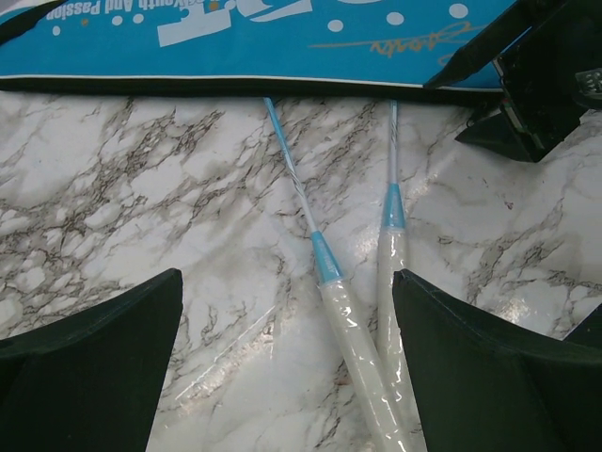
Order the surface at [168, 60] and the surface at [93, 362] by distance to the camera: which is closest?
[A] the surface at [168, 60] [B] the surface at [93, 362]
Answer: B
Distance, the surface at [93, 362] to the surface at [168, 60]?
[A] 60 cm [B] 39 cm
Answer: B
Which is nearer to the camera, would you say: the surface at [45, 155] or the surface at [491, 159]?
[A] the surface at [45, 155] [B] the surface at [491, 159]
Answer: B
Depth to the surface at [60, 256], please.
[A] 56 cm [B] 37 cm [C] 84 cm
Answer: B
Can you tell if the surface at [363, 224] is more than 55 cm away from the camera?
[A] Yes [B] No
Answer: B
